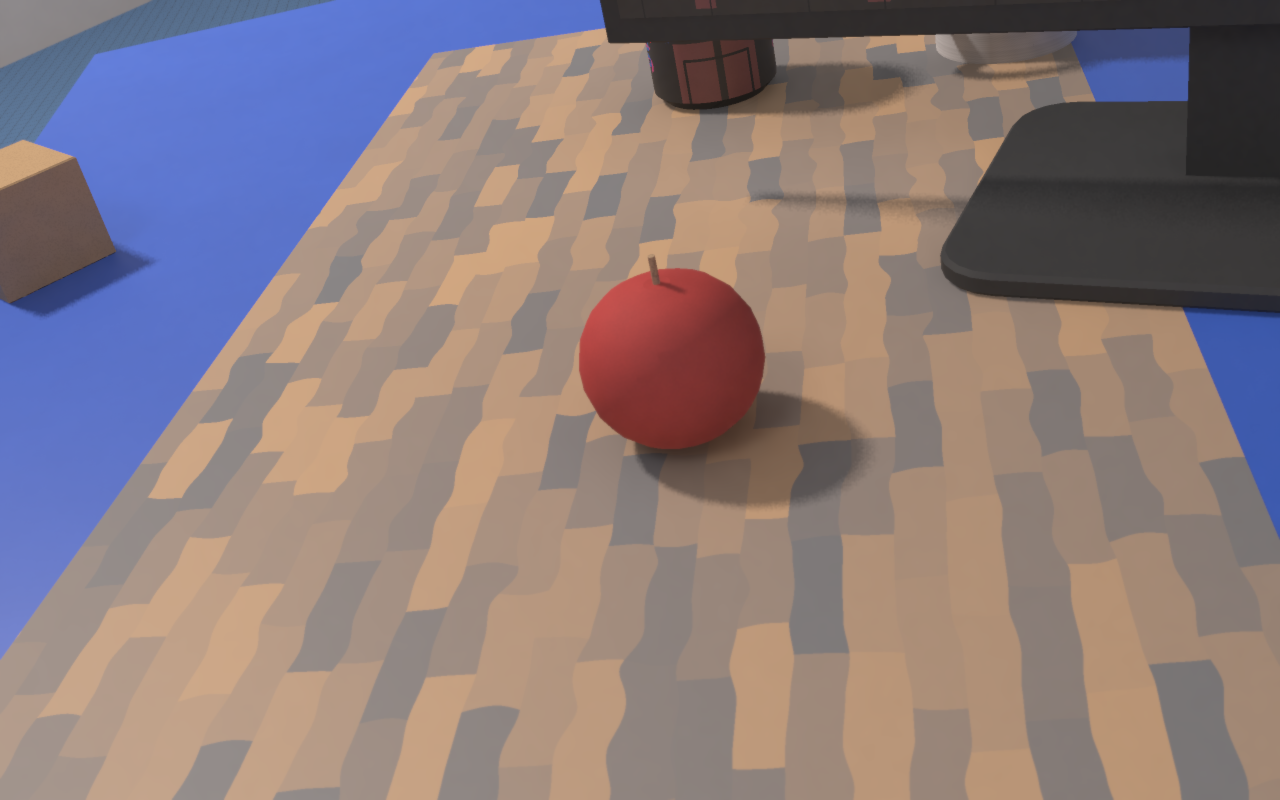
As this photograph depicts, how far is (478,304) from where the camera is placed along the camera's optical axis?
60.3cm

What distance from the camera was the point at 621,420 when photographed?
458mm

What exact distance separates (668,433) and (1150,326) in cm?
17.9

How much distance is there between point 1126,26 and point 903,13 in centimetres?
8.8

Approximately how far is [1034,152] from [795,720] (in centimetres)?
33.6

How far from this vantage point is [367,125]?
0.833 meters

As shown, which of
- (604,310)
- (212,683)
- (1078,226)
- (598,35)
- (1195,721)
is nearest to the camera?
(1195,721)

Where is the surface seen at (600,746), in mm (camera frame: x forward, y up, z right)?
(369, -93, -11)

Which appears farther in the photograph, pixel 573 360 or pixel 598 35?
pixel 598 35

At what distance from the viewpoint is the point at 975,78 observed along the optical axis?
71.7 cm

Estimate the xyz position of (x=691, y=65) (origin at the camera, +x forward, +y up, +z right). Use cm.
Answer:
(73.2, 17.7, 2.7)

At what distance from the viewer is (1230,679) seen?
0.348 m

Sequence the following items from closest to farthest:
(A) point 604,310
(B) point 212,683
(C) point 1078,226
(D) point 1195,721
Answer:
1. (D) point 1195,721
2. (B) point 212,683
3. (A) point 604,310
4. (C) point 1078,226

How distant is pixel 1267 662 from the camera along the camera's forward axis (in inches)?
13.81

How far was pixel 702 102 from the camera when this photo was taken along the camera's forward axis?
0.742 metres

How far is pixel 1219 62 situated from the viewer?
1.742 feet

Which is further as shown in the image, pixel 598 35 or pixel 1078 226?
pixel 598 35

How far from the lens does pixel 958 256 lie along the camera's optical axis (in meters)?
0.539

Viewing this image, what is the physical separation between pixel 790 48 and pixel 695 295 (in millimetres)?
401

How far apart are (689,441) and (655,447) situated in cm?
1.5

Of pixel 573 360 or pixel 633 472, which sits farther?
pixel 573 360

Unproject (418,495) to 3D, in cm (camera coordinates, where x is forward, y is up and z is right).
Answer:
(48.6, -3.4, -7.8)

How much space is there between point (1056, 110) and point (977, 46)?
10.4 centimetres
